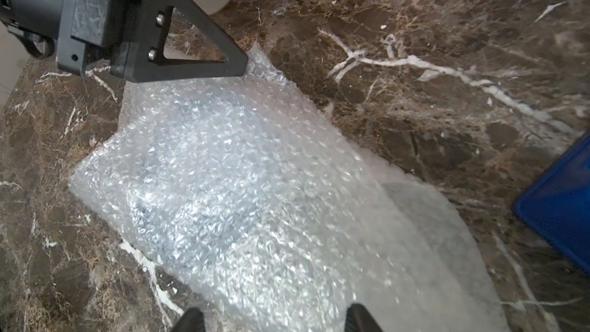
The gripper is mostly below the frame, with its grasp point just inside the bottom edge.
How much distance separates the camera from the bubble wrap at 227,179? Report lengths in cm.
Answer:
18 cm
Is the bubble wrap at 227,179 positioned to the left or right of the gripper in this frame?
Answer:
left
